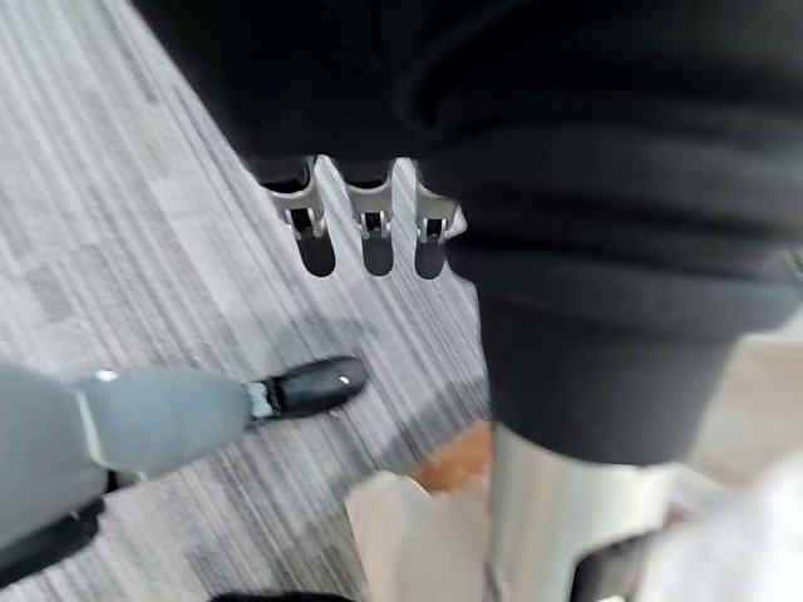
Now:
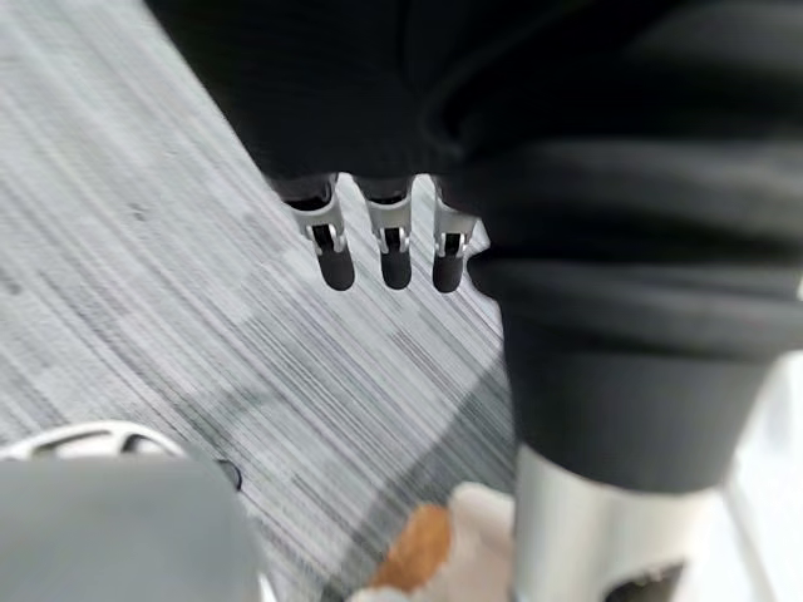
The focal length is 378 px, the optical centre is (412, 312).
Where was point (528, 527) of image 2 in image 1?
on the gripper
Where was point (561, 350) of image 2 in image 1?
on the gripper
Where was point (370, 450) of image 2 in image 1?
[437, 347]
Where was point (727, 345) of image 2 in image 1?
on the gripper
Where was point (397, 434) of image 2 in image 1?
[470, 340]
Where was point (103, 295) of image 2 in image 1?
hidden
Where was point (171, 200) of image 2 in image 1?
hidden
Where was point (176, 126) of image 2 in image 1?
out of view
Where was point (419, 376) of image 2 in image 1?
hidden
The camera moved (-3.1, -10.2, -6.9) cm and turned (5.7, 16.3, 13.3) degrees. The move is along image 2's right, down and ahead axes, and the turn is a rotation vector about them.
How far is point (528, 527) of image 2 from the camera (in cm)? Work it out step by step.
In image 1: it moves with the camera, so can't triangulate
Depth by eye ≈ 8.3 cm
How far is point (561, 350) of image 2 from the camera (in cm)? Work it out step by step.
In image 1: it moves with the camera, so can't triangulate
Depth by eye ≈ 6.7 cm
